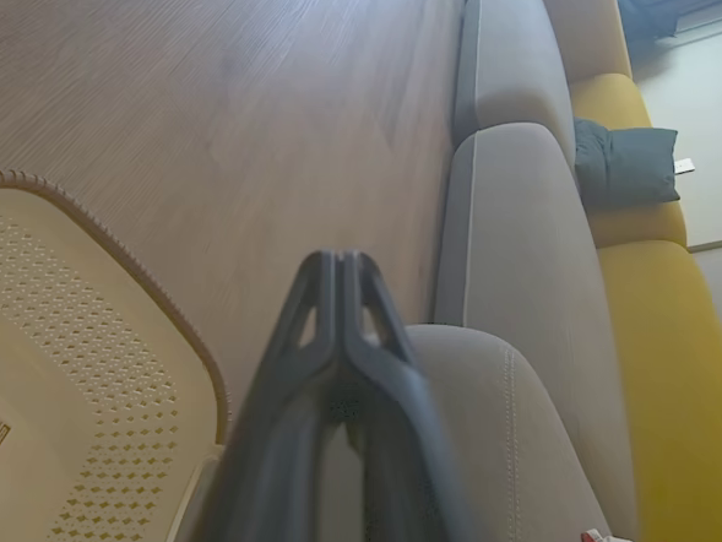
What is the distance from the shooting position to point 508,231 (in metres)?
1.490

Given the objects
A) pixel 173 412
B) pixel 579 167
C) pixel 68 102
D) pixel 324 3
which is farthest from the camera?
pixel 579 167

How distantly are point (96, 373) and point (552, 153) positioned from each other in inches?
56.35

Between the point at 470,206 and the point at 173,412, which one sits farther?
the point at 470,206

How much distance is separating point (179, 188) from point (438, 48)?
1583mm

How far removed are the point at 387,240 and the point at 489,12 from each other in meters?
1.474

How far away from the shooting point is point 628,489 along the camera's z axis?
4.318ft

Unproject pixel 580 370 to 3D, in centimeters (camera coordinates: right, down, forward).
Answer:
(41.9, 19.0, 119.1)

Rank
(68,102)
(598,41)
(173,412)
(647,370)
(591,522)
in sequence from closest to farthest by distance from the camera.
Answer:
1. (173,412)
2. (68,102)
3. (591,522)
4. (647,370)
5. (598,41)

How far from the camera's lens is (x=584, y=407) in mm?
1138

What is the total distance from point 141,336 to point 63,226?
120 millimetres

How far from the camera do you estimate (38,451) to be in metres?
0.526

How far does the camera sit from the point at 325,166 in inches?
45.00

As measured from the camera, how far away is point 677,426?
1563mm

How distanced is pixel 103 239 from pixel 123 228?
233mm

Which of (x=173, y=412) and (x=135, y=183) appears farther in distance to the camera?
(x=135, y=183)

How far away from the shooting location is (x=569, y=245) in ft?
4.794

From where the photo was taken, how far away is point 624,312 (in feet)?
6.055

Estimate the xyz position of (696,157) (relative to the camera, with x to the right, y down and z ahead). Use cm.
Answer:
(145.3, -48.9, 257.4)

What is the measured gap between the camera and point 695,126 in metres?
2.694

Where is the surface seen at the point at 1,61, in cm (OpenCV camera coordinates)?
(-34.7, -20.0, 55.5)

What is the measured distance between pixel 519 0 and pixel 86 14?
208.4 cm

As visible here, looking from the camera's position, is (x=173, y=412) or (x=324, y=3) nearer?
(x=173, y=412)
